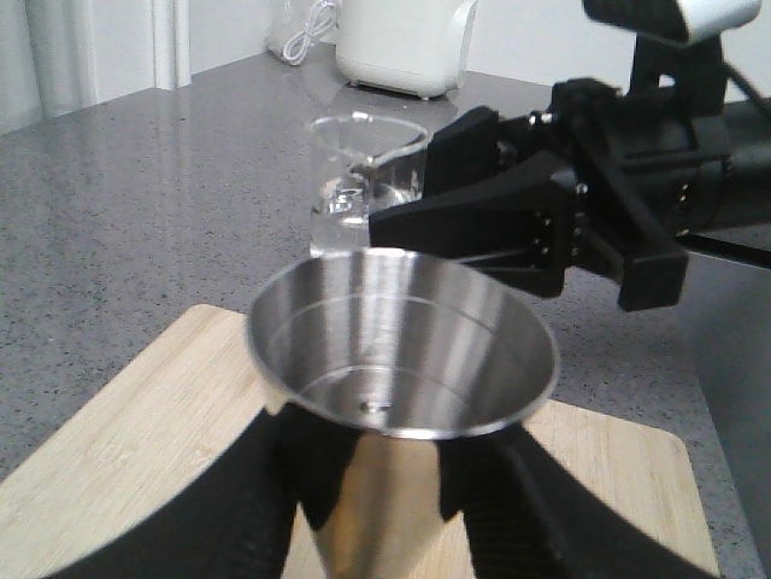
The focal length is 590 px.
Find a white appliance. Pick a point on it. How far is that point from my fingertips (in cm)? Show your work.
Where the fingertips would meet: pixel (384, 434), depth ~ 11.6 cm
White appliance: pixel (402, 42), depth ~ 92.8 cm
Ahead = object depth - fingertip depth = 92.8 - 11.6 = 81.2 cm
Right of the fingertips ~ 2.6 cm
Down from the fingertips ~ -37.9 cm
Straight-line distance = sqrt(ahead**2 + right**2 + down**2) = sqrt(81.2**2 + 2.6**2 + (-37.9)**2) = 89.6 cm
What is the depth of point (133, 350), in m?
0.34
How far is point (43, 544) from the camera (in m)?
0.21
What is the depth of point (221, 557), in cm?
6.3
